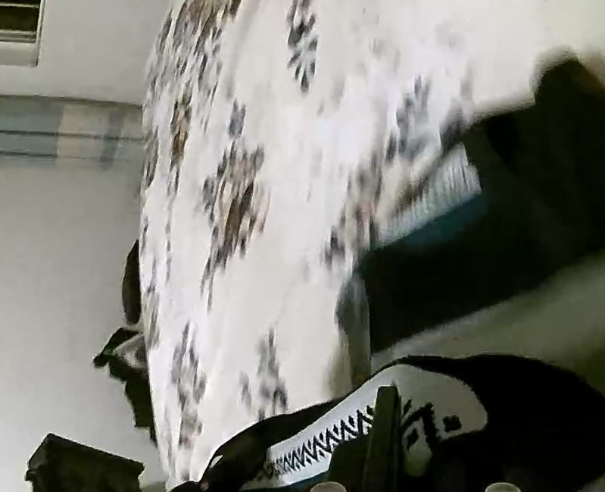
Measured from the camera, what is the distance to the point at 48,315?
189.1cm

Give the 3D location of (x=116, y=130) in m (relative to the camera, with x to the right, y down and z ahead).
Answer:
(-0.846, -0.512, 1.927)

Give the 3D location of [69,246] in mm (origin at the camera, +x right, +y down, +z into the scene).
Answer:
(-1122, -14, 2033)

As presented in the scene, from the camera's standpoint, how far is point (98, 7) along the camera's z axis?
138.8 centimetres

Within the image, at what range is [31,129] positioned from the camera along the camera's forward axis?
1753mm

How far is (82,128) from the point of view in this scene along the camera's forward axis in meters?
1.863

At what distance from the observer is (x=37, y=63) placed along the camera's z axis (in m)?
1.582

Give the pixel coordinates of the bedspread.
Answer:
(416, 31)

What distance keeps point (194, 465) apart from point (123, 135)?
1669 mm

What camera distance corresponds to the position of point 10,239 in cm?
188.6

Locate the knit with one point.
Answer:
[514,236]

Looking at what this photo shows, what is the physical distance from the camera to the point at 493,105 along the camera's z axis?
0.681ft

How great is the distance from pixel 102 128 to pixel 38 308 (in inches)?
32.71

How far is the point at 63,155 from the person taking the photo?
193.4cm
